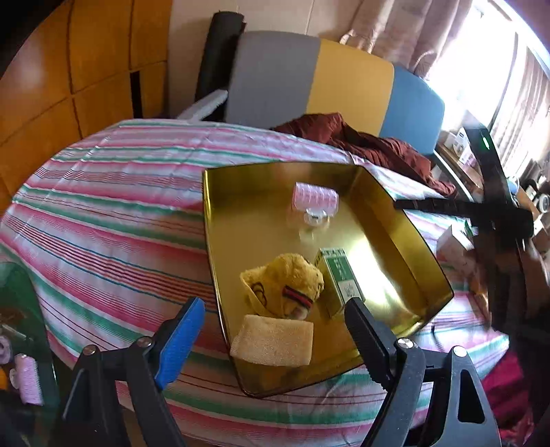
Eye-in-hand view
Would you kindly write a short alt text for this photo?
A robot gripper's view of a few small items in a container on a striped bedspread.

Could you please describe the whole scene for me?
A large open container holding a few small items sits on a bed with a striped, multicoloured cover. Dark gripper fingers reach in from the bottom edge, and another dark robotic arm is visible on the right. Behind the bed are a padded panel in grey, yellow and blue, a dark red cloth and a bright window with curtains.

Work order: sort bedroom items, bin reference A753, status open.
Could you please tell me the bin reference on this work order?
The bin reference is A753.

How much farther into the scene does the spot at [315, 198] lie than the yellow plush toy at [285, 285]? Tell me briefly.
0.119 m behind.

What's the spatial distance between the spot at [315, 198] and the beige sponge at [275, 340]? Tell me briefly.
Straight line: 0.216 m.

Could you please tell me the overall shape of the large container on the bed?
It is roughly rectangular with rounded corners.

